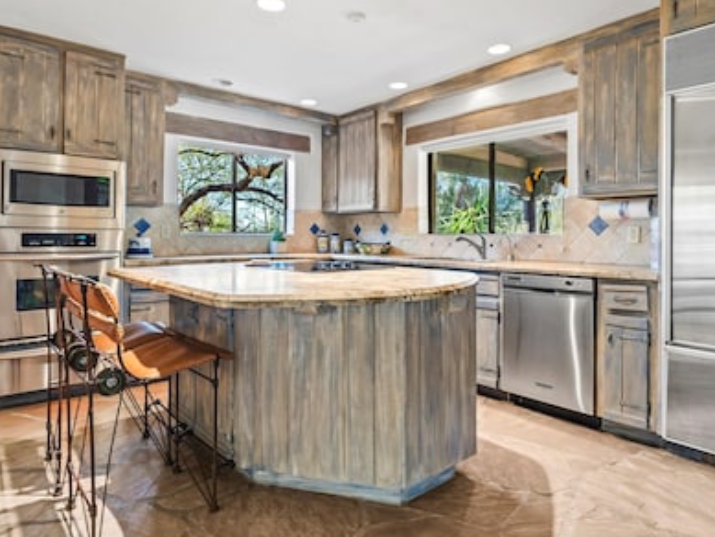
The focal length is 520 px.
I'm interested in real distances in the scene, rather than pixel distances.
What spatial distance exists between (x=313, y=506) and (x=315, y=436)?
10.9 inches

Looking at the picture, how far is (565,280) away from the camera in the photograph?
316 centimetres

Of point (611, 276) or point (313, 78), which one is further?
point (313, 78)

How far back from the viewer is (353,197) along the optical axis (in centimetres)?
552

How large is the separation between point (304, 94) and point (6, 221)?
263 centimetres

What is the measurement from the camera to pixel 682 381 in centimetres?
260

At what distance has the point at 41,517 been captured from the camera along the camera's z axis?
2.18 metres

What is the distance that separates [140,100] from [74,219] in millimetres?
1239

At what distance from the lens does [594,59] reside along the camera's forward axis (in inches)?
126

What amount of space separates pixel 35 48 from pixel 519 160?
3.70 m

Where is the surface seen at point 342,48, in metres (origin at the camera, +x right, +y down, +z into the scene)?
(-0.10, -1.58, 3.63)

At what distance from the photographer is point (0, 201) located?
3.43 m

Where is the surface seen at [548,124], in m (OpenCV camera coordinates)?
(1.53, -1.16, 3.99)

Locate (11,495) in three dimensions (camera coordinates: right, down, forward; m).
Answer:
(-1.48, 0.97, 2.36)

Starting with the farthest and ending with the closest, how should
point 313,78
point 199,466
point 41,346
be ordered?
point 313,78
point 41,346
point 199,466

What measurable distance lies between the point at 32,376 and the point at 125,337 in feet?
5.62

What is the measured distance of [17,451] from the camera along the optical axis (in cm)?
287

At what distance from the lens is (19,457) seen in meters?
2.79

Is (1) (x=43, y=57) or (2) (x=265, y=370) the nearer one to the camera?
(2) (x=265, y=370)

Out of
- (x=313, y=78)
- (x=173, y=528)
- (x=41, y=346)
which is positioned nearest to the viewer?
(x=173, y=528)

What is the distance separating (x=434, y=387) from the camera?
2.22 meters

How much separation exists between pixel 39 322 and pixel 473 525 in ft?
10.2

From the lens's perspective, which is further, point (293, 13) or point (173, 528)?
point (293, 13)
